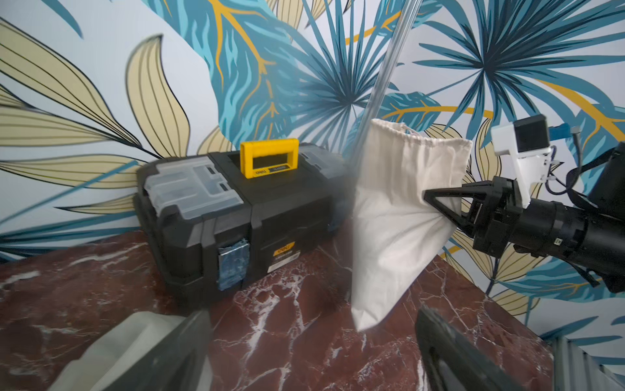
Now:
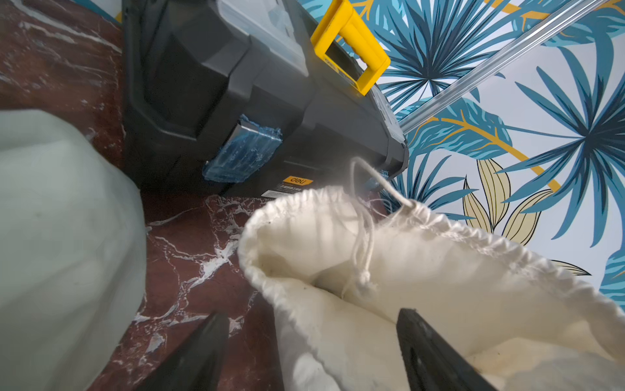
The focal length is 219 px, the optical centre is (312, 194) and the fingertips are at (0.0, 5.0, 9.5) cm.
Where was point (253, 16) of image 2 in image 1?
[200, 203]
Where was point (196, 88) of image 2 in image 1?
[189, 257]
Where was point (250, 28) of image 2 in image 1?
[200, 211]
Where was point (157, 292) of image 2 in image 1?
[226, 374]
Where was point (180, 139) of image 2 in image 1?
[195, 282]
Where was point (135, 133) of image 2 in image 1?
[175, 293]
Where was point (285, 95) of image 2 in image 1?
[234, 224]
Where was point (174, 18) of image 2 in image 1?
[167, 235]
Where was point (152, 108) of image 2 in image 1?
[176, 277]
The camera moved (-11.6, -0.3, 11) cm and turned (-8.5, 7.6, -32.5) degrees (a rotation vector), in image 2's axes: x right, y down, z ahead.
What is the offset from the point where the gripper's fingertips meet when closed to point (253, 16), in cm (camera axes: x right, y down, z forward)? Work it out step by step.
In image 1: (200, 203)
Lens distortion: small, but non-square pixels can throw off triangulation
Depth by eye: about 16.2 cm
Right of the camera: about -4.4 cm
Down from the camera: about -12.3 cm
From the fingertips = (right, down, depth) - fingertips = (-4.4, -12.3, 16.2) - (0.0, 5.0, 9.5) = (-4.4, -17.3, 6.7) cm
If I closed now, would that point be between the fingertips? no
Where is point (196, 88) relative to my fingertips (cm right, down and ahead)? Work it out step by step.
In image 1: (189, 257)
Lens distortion: small, but non-square pixels can throw off triangulation
Depth by eye: about 14.0 cm
Right of the camera: about -7.4 cm
Down from the camera: about -6.3 cm
From the fingertips = (right, down, depth) - fingertips = (-7.4, -6.3, 14.0) - (0.0, 5.0, 9.5) = (-7.4, -11.3, 4.5) cm
If I closed now, would that point be between the fingertips? no
